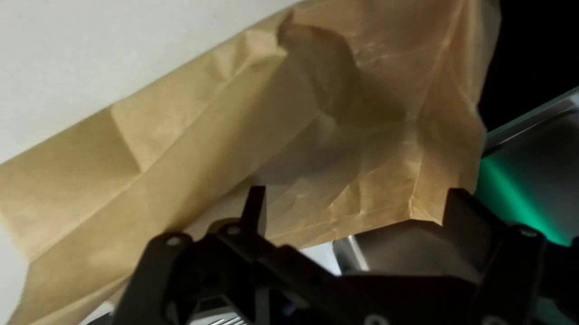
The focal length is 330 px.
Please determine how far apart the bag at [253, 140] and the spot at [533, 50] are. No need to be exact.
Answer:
That's roughly 19 cm.
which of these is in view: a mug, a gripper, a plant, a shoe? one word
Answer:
gripper
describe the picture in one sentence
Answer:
A black gripper is over a creased brown paper bag lying on a whitish surface, with shiny metal and a green glow off to the right.
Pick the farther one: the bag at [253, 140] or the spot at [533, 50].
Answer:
the spot at [533, 50]
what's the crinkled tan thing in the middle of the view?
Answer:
a brown paper bag
